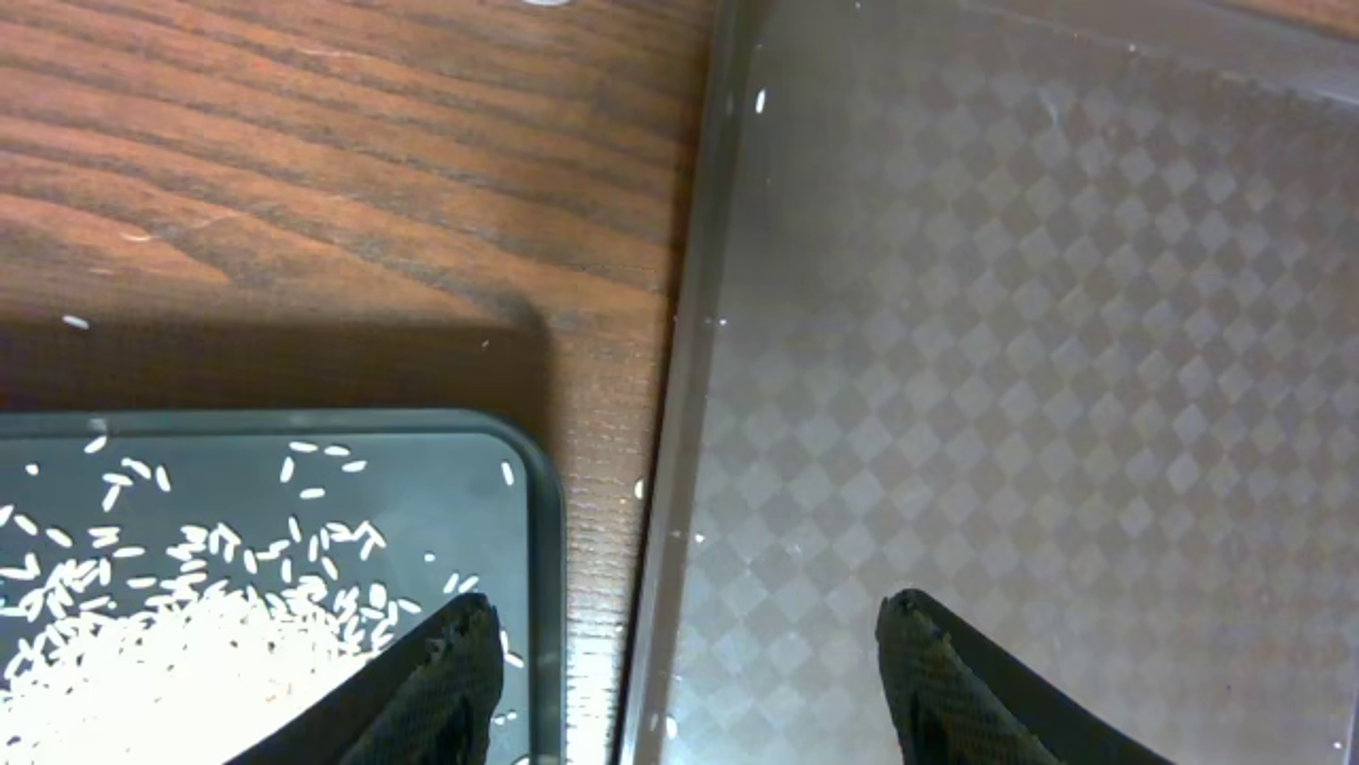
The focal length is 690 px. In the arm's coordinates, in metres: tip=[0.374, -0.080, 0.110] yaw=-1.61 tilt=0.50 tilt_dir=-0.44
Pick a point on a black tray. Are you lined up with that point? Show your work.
Black tray: at (432, 491)
Spot straight below the gripper: (601, 494)
Error right in the image ≈ -0.049 m
Error up in the image ≈ 0.002 m
Image right, in the arm's axes = (cos(yaw), sin(yaw)) = (cos(-1.61), sin(-1.61)) = (-0.039, -0.999)
Image up, in the arm's axes = (-sin(yaw), cos(yaw)) = (0.999, -0.039)
Move = error right × image right + error up × image up = -0.049 × (-0.039, -0.999) + 0.002 × (0.999, -0.039) = (0.004, 0.049) m
Goal = tip + move = (0.374, -0.080) + (0.004, 0.049) = (0.378, -0.031) m
Length of the move = √(0.004² + 0.049²) = 0.049 m
Lined up (within 0.02 m)? 0.049 ≥ 0.02, so no
